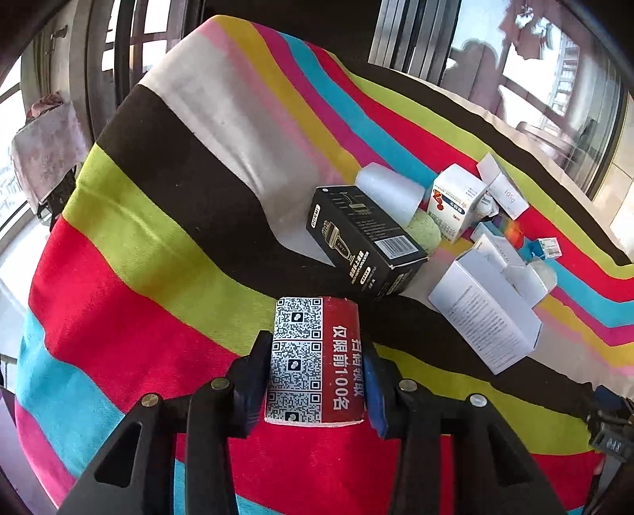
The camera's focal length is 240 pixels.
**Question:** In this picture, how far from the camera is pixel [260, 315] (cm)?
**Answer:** It's 13.8 centimeters away.

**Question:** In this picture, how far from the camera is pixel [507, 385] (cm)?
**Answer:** It's 12.3 centimeters away.

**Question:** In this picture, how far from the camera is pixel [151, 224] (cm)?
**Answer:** It's 10.7 centimeters away.

